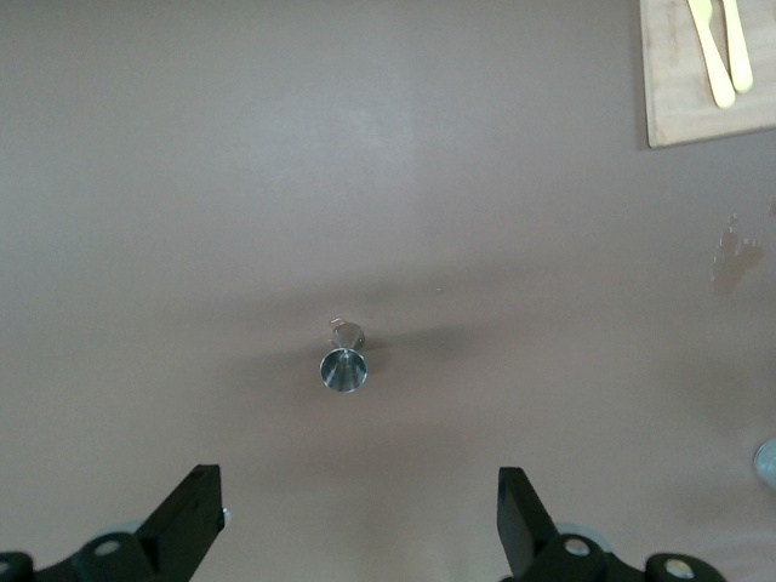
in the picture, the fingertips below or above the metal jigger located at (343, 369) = below
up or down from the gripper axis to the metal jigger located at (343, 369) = down
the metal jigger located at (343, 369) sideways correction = 4.0 cm left
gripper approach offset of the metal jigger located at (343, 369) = 32.0 cm
